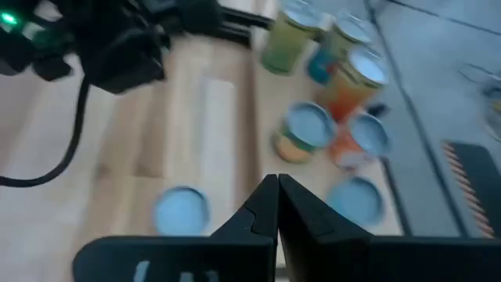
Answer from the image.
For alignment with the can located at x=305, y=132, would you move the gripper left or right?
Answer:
Right
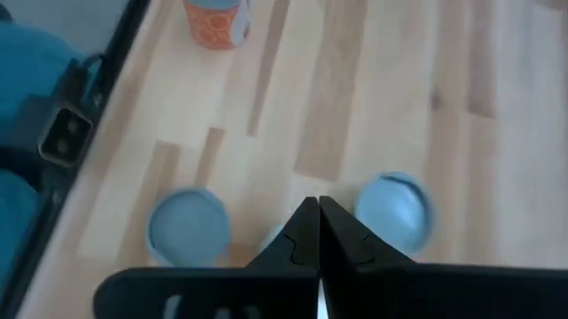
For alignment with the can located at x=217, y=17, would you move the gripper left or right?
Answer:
Left
